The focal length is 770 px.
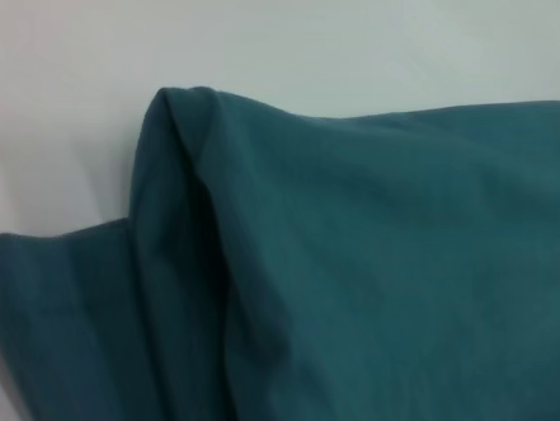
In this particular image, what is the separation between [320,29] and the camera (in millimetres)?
382

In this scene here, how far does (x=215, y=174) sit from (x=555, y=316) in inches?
7.15

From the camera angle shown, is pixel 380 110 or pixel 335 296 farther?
pixel 380 110

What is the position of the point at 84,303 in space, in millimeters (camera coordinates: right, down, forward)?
(-53, 25, 210)

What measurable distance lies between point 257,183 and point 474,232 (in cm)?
12.9

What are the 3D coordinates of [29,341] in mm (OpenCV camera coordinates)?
(-62, 33, 195)

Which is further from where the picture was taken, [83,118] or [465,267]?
[465,267]

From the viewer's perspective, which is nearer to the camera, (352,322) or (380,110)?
(352,322)

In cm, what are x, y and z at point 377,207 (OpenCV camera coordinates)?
(3.5, -0.1, 28.0)

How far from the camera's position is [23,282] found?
201 millimetres

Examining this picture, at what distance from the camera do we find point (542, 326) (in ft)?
1.043

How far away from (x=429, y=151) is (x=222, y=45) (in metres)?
0.097

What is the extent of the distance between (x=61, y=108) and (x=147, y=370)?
9.5cm

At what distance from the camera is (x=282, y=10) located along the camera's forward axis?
0.372 meters

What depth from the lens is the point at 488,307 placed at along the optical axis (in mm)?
305

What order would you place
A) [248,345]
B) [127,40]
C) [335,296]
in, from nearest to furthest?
1. [248,345]
2. [335,296]
3. [127,40]

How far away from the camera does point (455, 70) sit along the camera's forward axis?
44.6 cm

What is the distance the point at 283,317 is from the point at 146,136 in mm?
69

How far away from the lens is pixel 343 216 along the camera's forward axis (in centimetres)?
26.7

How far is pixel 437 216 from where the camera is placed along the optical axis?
304 mm

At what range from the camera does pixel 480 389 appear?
0.277 m

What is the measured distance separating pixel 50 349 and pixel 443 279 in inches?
6.17

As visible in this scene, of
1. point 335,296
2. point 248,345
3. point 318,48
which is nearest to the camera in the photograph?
point 248,345
